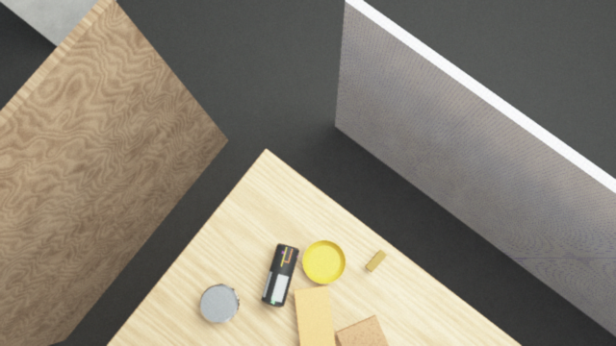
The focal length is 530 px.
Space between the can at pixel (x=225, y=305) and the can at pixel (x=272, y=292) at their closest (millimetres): 51
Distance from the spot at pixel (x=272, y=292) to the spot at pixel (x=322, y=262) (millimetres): 134
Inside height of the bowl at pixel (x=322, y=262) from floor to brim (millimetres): 19
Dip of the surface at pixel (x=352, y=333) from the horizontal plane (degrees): 0
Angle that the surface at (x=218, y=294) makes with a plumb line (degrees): 90
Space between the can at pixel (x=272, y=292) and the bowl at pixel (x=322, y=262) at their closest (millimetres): 11
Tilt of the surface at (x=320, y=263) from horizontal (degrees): 0
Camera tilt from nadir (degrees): 9
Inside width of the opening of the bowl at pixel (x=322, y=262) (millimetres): 94
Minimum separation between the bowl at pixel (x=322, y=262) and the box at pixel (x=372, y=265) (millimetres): 43
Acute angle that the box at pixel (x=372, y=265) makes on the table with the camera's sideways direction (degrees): 48
